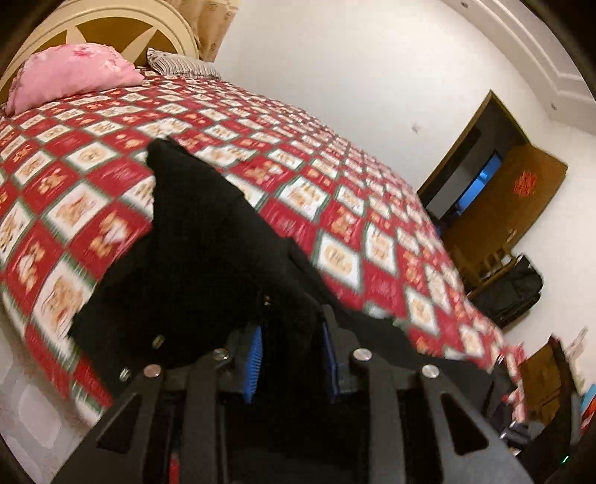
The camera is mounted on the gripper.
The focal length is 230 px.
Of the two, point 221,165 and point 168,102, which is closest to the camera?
point 221,165
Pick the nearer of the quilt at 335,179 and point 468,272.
the quilt at 335,179
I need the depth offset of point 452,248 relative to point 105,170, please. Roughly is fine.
62 inches
